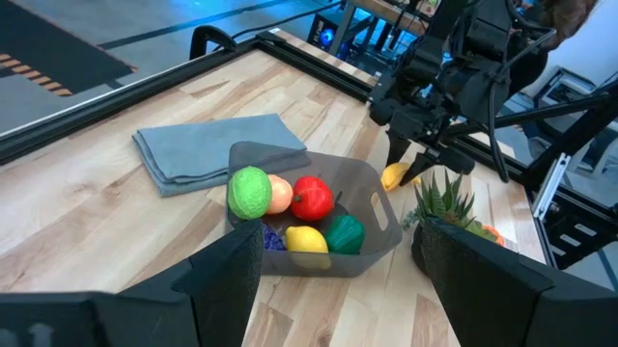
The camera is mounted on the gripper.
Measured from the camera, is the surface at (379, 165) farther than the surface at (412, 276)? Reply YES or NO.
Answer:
YES
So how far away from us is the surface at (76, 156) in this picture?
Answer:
37.7 centimeters
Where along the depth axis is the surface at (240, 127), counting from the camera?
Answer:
50.7 centimeters
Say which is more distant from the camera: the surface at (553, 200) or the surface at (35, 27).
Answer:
The surface at (35, 27)
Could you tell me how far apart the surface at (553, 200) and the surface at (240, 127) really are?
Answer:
73.3 centimeters
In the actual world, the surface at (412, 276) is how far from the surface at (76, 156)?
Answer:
45.4 centimeters
